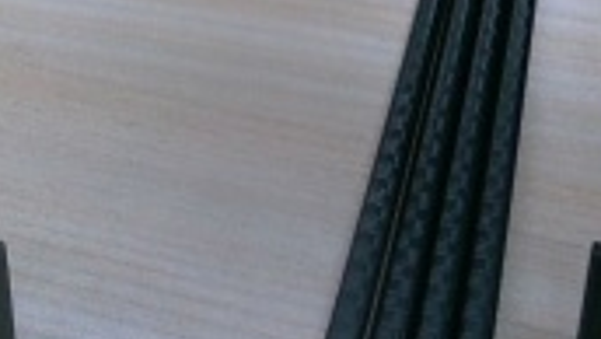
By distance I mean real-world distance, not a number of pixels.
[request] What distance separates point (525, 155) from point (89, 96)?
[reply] 7.4 centimeters
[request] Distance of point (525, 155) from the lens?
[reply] 13.0 centimeters
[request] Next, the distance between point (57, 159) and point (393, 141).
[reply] 5.5 centimeters
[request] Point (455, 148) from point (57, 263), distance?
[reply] 6.6 centimeters
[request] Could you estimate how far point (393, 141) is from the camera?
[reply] 12.8 centimeters
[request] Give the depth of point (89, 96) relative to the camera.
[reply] 13.1 centimeters
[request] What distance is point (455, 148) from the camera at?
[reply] 12.8 centimeters
